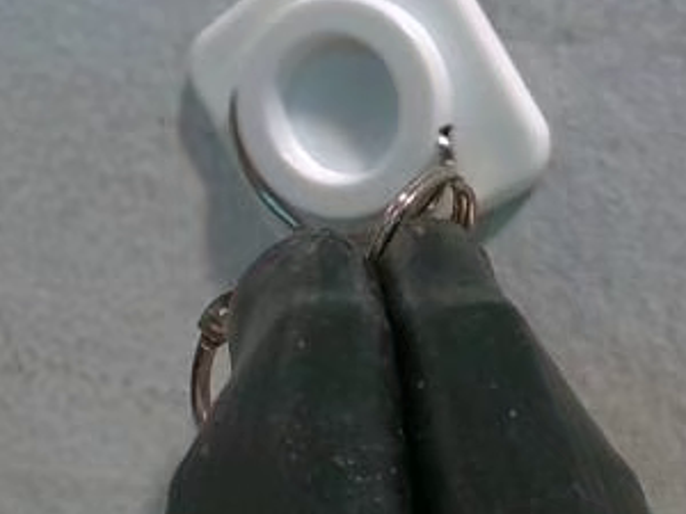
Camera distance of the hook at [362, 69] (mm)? 110
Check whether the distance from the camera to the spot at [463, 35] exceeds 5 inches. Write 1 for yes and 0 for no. 0
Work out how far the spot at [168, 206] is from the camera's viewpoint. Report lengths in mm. 137
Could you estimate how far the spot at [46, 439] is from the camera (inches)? 6.4
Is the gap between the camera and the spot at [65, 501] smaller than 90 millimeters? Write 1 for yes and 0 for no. 0
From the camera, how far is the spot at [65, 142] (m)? 0.143
